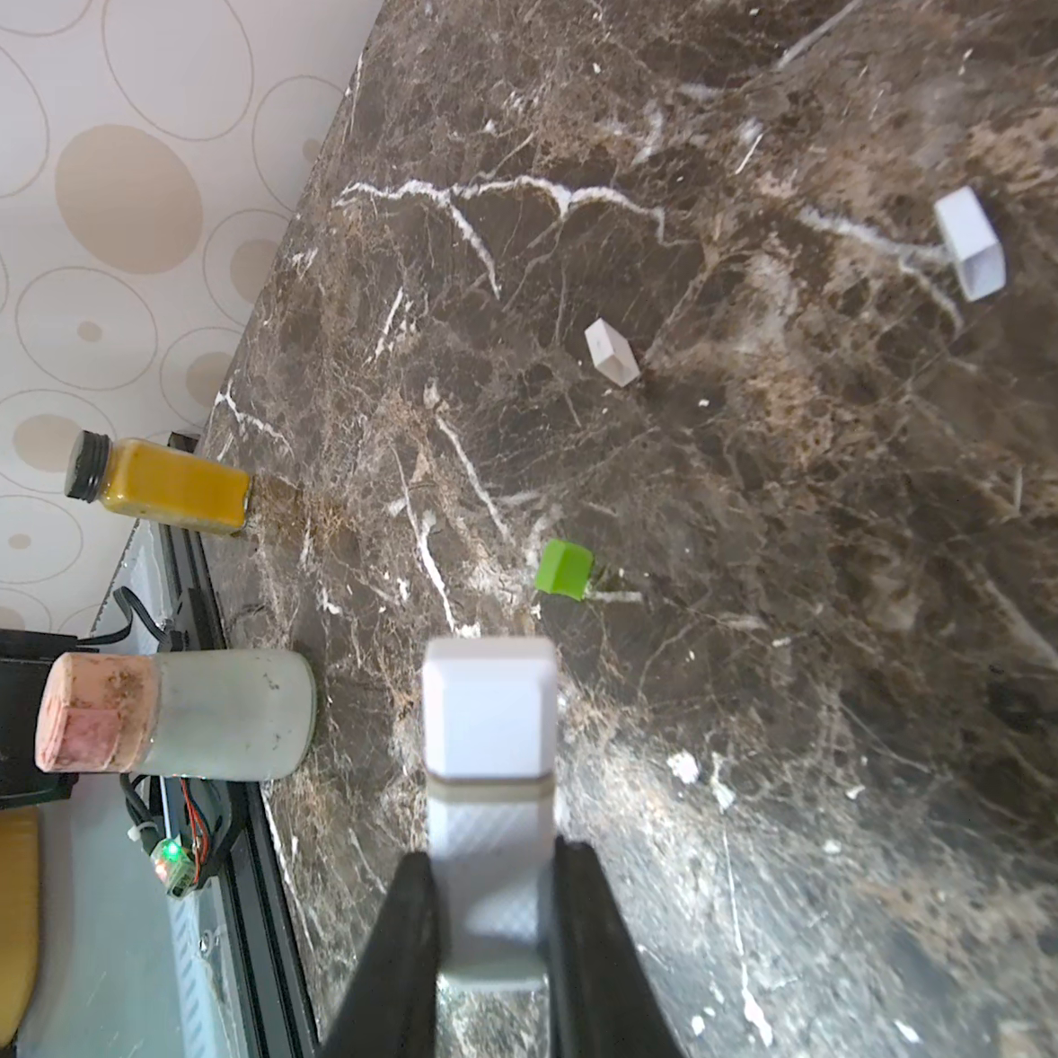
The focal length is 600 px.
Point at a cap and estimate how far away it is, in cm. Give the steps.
Location: (89, 458)
Edge pixels: (79, 498), (95, 433)
Size in the image = √((95 - 79)² + (498 - 433)²) = 67 px
Real size ≈ 3.9 cm
Depth = focal length · real size / size in the image = 600 · 3.9 / 67 = 34.9 cm
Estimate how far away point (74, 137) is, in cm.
46.1
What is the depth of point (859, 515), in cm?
15.6
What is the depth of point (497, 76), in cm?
31.7
